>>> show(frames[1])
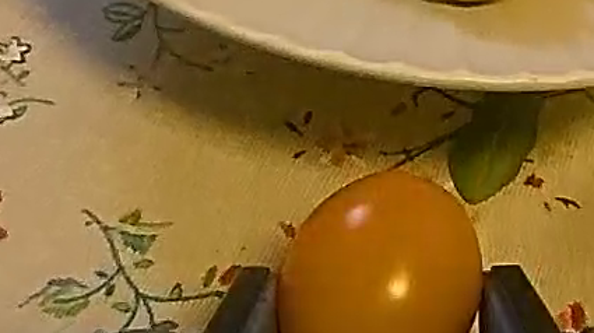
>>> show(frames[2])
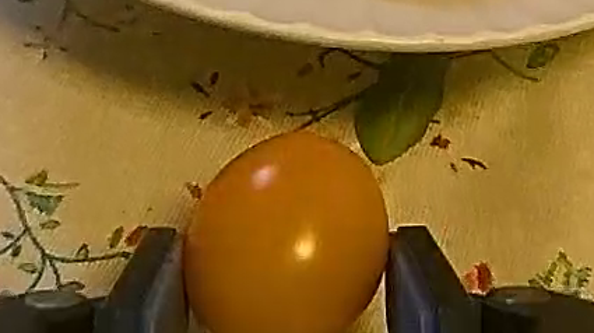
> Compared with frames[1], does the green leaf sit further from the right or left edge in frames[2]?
right
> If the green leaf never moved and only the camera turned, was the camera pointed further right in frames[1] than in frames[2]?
no
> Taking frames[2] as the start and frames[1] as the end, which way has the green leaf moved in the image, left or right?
right
